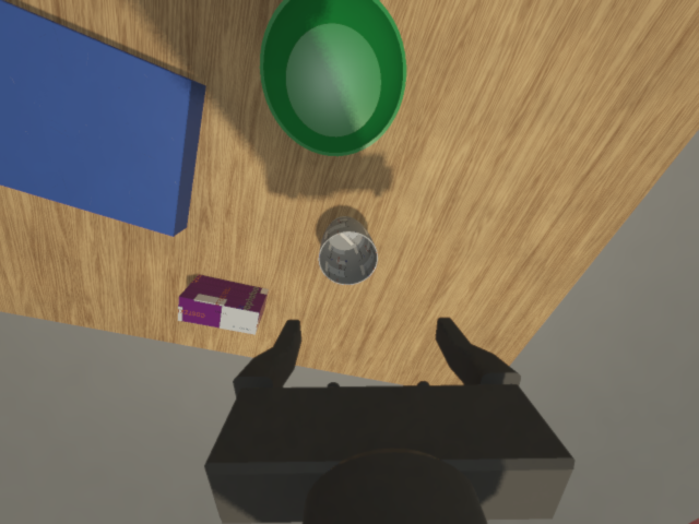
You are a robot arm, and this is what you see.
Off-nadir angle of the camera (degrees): 27
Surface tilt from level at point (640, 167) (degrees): 0
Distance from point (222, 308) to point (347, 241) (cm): 20
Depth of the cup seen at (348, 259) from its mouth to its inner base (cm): 8
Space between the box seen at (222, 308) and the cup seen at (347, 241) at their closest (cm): 12
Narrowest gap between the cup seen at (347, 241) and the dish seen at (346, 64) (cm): 8
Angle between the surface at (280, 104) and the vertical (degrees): 20
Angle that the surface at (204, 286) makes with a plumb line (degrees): 0
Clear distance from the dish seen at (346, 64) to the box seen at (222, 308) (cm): 22
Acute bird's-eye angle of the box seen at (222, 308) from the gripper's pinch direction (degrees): 18
